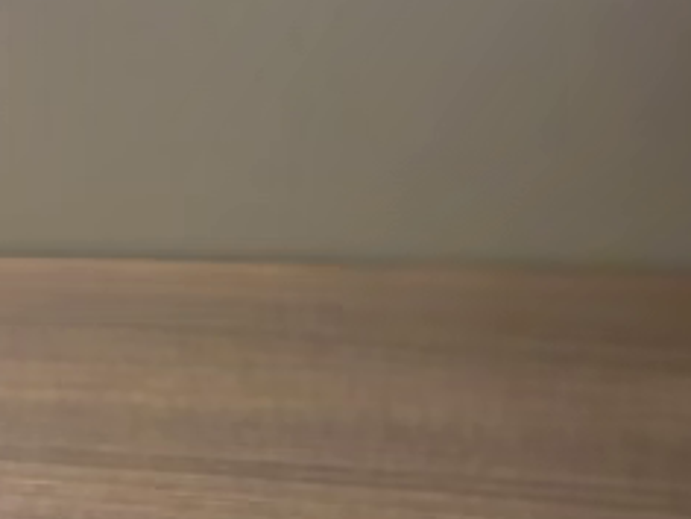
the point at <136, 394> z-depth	47 cm
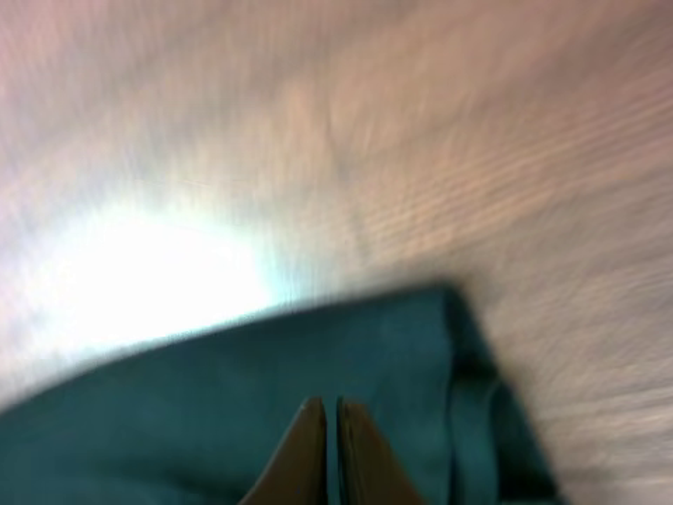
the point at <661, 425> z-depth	16 cm
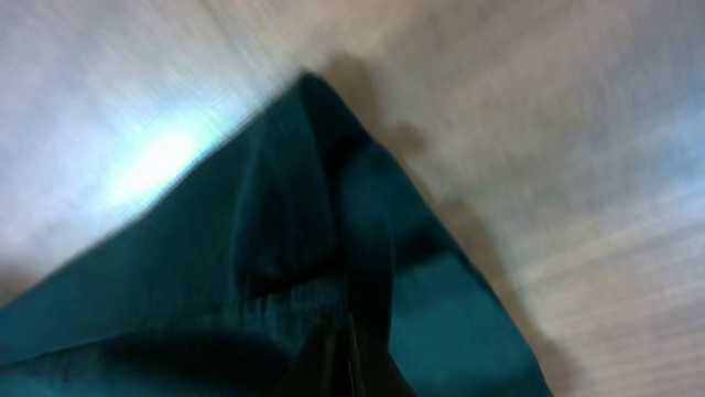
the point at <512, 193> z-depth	15 cm
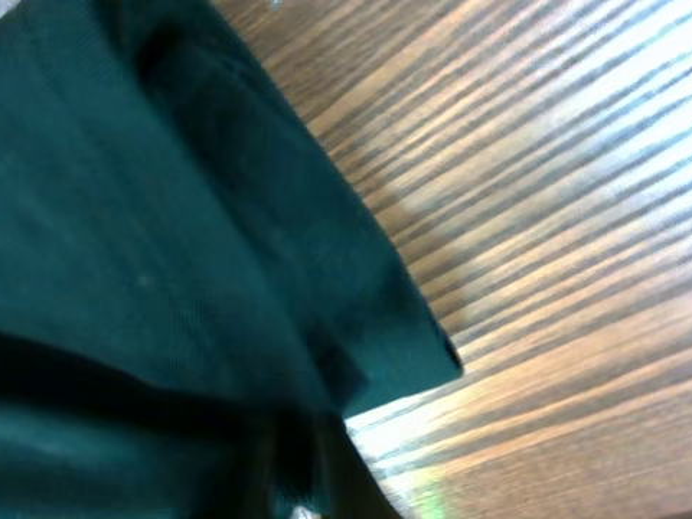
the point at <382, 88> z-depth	11 cm
